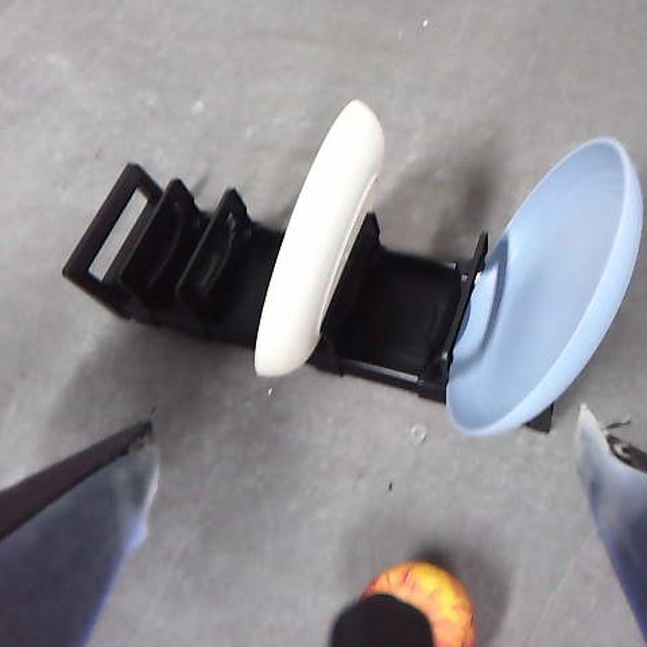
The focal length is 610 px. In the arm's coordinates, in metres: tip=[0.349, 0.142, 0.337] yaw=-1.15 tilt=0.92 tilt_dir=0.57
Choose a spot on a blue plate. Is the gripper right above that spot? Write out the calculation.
Blue plate: at (549, 290)
Going straight down, the gripper lands at: (452, 591)
Offset right in the image ≈ 0.077 m
Offset up in the image ≈ 0.181 m
Image right, in the arm's axes = (cos(yaw), sin(yaw)) = (cos(-1.15), sin(-1.15)) = (0.408, -0.913)
Image up, in the arm's axes = (-sin(yaw), cos(yaw)) = (0.913, 0.408)
Move = offset right × image right + offset up × image up = 0.077 × (0.408, -0.913) + 0.181 × (0.913, 0.408) = (0.197, 0.004) m
Target = tip + move = (0.349, 0.142) + (0.197, 0.004) = (0.546, 0.146) m
Distance to move = √(0.197² + 0.004²) = 0.197 m
Lined up (within 0.02 m)? 0.197 ≥ 0.02, so no
